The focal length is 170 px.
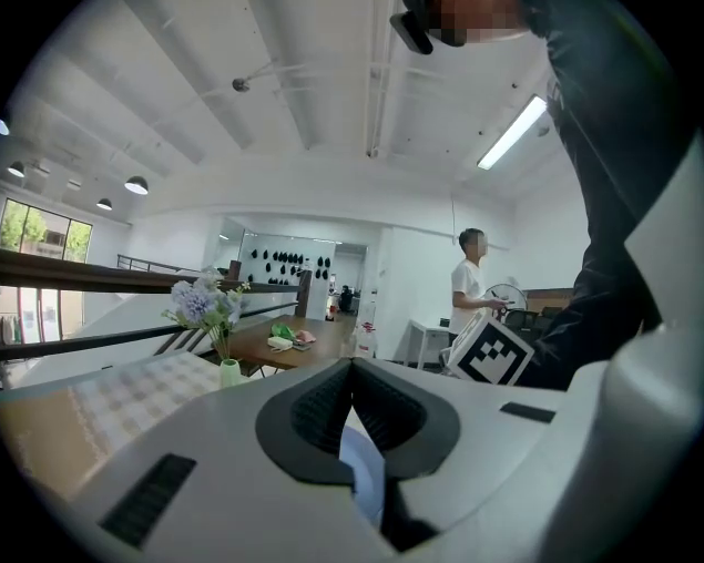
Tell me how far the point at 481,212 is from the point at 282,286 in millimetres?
3526

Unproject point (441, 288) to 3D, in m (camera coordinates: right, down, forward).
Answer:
(1.442, 0.119, 2.517)

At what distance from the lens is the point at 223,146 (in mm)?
2451

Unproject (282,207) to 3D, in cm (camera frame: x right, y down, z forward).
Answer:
(-118.9, -125.7, 259.7)

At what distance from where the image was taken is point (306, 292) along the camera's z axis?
251.3 centimetres

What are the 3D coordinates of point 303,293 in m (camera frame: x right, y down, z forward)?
(-0.723, 0.174, 2.431)

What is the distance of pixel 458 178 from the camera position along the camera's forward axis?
251.1 centimetres

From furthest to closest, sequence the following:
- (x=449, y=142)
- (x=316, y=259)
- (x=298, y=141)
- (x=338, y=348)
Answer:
1. (x=316, y=259)
2. (x=298, y=141)
3. (x=449, y=142)
4. (x=338, y=348)

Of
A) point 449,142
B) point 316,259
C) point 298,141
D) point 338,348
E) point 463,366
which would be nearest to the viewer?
point 463,366

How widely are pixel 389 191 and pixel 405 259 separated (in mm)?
1198

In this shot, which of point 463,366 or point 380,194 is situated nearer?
point 463,366

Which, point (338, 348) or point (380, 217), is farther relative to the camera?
point (380, 217)

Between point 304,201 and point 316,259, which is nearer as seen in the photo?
point 304,201

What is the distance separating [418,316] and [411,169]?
2.568 meters

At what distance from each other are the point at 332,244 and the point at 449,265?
3109mm

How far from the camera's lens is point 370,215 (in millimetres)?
2558

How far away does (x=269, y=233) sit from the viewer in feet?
15.094

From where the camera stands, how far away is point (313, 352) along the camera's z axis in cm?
80.9

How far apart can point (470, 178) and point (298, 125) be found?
315.3 centimetres

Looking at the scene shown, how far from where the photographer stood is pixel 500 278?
98.48 inches

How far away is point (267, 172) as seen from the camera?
2.655 metres

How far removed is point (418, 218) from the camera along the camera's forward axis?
2.543 metres

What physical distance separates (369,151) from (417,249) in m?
1.900
